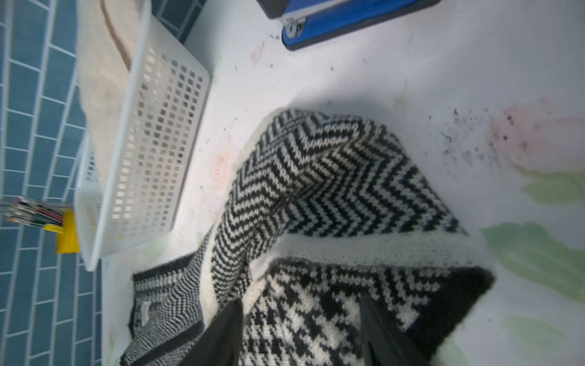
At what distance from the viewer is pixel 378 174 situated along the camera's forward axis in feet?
0.442

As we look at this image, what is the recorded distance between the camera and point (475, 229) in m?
0.125

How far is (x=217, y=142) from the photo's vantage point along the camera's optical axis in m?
0.308

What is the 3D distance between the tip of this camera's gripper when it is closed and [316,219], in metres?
0.060

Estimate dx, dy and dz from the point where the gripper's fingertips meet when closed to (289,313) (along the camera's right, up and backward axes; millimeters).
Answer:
(-4, -34, -54)

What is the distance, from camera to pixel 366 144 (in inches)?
5.39

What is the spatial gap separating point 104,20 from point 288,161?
0.298 metres

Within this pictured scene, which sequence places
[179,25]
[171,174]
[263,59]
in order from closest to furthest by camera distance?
[263,59] → [171,174] → [179,25]

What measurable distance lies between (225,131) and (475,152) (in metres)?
0.277

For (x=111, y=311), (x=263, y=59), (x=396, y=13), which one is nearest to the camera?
(x=396, y=13)

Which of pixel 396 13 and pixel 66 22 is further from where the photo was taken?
pixel 66 22

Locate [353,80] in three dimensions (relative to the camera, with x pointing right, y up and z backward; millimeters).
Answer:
(53, 89, -183)

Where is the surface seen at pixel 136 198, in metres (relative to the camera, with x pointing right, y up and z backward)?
(-0.229, -0.014, -0.298)

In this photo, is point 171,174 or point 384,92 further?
point 171,174

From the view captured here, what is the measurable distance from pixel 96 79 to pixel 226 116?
0.586ft

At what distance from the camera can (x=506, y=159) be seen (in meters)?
0.120

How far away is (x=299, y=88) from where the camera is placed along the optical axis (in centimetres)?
22.1

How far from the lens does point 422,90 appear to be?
0.150m

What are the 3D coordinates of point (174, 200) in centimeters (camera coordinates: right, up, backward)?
(-20.7, -2.1, -35.5)

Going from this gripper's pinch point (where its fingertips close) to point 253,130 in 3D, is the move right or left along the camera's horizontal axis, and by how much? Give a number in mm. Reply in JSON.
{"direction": "left", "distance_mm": 52}

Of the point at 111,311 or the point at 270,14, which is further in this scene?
the point at 111,311

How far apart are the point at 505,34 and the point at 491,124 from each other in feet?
0.171

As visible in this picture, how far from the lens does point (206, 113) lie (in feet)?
1.095

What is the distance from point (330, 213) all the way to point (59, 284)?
2.969 ft

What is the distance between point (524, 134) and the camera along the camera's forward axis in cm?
11.6

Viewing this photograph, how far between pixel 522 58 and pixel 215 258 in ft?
0.797

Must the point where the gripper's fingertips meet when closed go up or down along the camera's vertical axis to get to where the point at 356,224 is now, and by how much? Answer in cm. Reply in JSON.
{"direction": "up", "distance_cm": 2.9}
